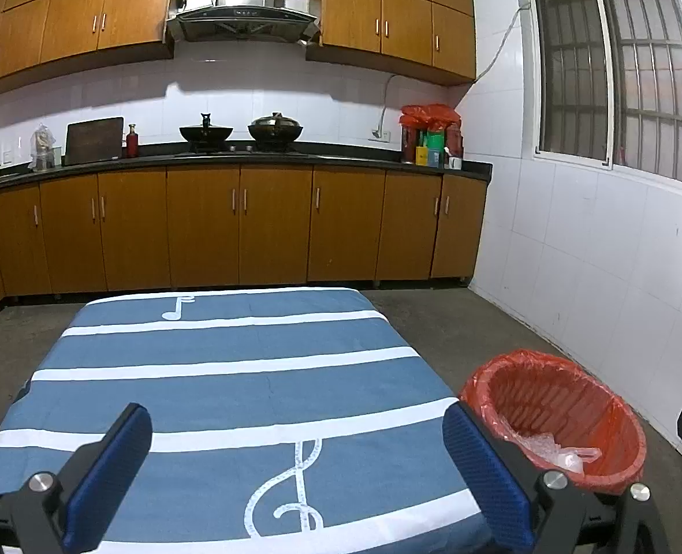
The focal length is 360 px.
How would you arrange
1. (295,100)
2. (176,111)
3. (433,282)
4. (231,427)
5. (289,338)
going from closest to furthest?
1. (231,427)
2. (289,338)
3. (176,111)
4. (295,100)
5. (433,282)

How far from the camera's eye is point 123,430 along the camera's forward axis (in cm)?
8.0

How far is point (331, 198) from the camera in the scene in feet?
6.083

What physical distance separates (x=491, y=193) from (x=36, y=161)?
2875 millimetres

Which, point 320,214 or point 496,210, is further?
point 496,210

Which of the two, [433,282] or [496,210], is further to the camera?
[433,282]

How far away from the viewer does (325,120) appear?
2.223m

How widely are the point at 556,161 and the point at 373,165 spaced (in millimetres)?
1030

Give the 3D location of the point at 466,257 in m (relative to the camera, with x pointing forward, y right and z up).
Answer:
(2.251, 0.835, 0.142)

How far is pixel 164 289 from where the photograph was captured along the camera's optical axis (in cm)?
175.0

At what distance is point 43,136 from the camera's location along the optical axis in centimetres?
145.5

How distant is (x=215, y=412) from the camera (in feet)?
1.095

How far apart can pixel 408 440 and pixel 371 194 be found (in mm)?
1706

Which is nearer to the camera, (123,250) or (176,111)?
(123,250)

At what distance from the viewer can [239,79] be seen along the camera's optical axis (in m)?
1.962

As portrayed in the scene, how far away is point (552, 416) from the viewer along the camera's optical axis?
0.491 metres

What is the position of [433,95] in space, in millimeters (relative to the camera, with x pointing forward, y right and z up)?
(2384, 727, 1379)

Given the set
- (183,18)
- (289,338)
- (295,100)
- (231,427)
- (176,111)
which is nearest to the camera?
(231,427)

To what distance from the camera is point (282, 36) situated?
1.845 metres

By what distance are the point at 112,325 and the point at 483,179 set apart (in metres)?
2.188

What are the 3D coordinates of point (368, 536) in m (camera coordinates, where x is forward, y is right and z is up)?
(0.216, 0.027, -0.195)

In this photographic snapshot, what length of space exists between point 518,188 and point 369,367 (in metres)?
1.860

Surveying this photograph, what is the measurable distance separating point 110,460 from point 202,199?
1.748 metres
